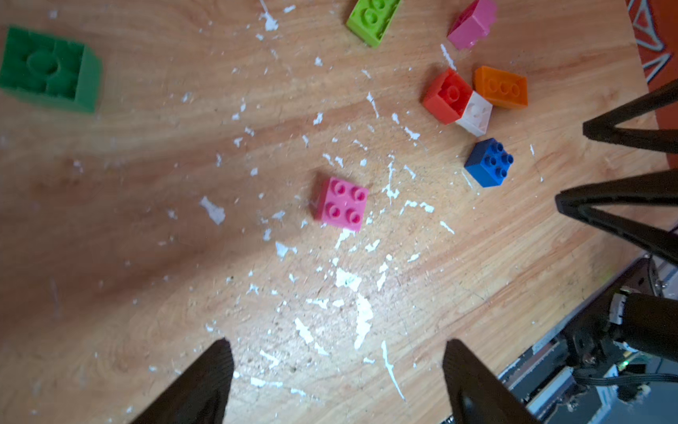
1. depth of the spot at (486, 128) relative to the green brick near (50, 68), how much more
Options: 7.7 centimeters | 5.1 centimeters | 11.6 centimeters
11.6 centimeters
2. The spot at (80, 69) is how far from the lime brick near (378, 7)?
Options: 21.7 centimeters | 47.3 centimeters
21.7 centimeters
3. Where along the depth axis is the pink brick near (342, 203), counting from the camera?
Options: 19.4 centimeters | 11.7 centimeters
19.4 centimeters
